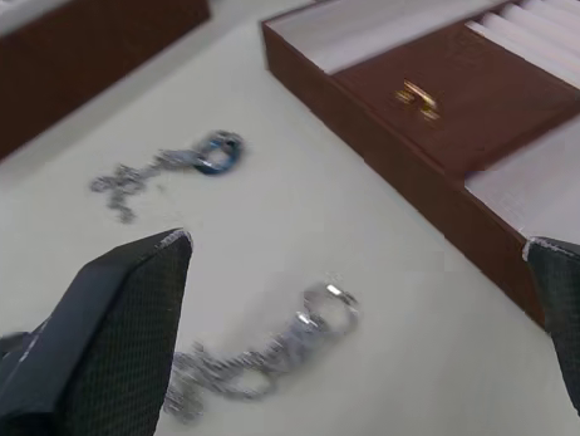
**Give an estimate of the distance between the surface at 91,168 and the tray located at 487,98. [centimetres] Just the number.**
17.8

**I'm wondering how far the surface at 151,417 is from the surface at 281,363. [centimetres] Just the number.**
8.1

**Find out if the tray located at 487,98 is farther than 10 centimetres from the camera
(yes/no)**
Yes.

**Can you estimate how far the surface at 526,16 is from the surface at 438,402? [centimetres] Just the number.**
19.2

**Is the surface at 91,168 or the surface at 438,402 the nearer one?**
surface at 438,402

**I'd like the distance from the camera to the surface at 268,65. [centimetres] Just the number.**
27.0

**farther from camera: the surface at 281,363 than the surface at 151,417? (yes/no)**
Yes.

